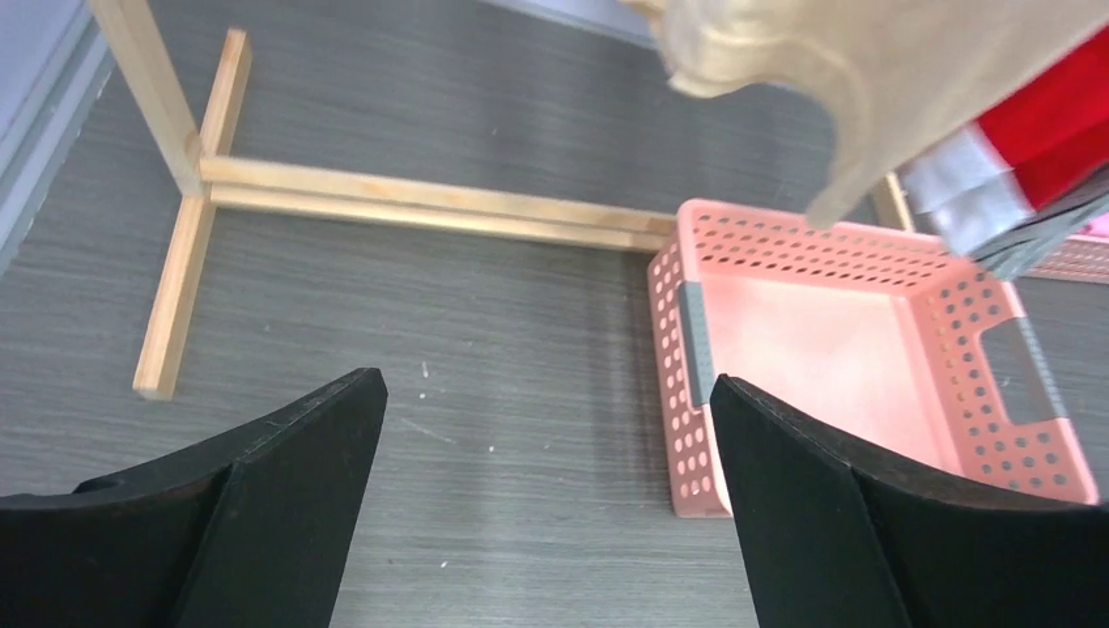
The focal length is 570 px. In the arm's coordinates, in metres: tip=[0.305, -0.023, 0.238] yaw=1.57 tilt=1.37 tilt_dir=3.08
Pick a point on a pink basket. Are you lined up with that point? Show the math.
Pink basket: pixel (837, 314)
Spot straight below the gripper: (442, 515)
Gap right in the picture ≈ 0.323 m
Gap up in the picture ≈ 0.179 m
Picture right, in the arm's axes = (cos(yaw), sin(yaw)) = (cos(1.57), sin(1.57)) = (0.001, 1.000)
Picture up, in the arm's axes = (-sin(yaw), cos(yaw)) = (-1.000, 0.001)
Move = gap right * picture right + gap up * picture up = 0.323 * (0.001, 1.000) + 0.179 * (-1.000, 0.001) = (-0.179, 0.323) m
Target = tip + move = (0.305, -0.023) + (-0.179, 0.323) = (0.126, 0.300) m
Length of the move = sqrt((-0.179)^2 + 0.323^2) = 0.369 m
Lined up (within 0.02 m)? 0.369 >= 0.02, so no
